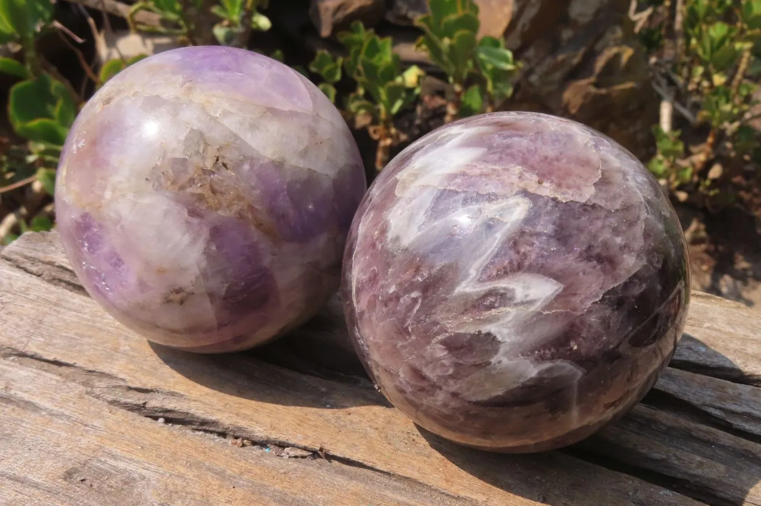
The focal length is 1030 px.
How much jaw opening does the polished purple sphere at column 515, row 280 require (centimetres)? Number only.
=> 9.8
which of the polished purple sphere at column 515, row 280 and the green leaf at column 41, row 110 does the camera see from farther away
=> green leaf
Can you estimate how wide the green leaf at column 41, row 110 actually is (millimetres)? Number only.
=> 26
